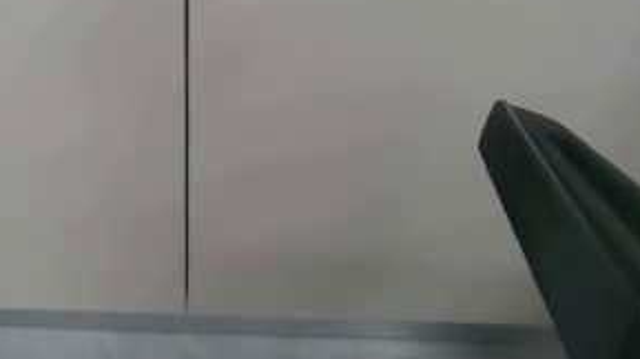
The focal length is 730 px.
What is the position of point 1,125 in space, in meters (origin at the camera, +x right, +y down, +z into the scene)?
(-0.244, -0.042, 0.519)

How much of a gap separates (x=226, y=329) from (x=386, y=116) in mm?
366

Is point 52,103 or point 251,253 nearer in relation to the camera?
point 52,103

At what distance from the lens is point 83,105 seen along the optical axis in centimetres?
51.9

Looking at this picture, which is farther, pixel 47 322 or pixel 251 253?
pixel 47 322

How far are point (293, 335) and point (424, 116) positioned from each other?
0.363 metres

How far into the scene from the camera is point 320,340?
83.9cm

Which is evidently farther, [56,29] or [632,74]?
[632,74]

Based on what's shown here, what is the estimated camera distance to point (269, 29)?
49.7 centimetres

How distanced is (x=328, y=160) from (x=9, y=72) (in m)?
0.256

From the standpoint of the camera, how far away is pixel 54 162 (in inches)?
21.76

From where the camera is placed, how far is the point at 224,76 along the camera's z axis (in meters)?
0.519

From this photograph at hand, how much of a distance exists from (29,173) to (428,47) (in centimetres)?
32.1

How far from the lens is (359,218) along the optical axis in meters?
0.643

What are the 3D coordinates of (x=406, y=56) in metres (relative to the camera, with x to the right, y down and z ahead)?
(0.057, -0.087, 0.528)

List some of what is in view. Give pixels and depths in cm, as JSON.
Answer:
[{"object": "white cabinet doors", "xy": [415, 45], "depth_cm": 52.3}]

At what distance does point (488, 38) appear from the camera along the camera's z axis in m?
0.527

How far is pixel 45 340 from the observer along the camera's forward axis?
772 millimetres
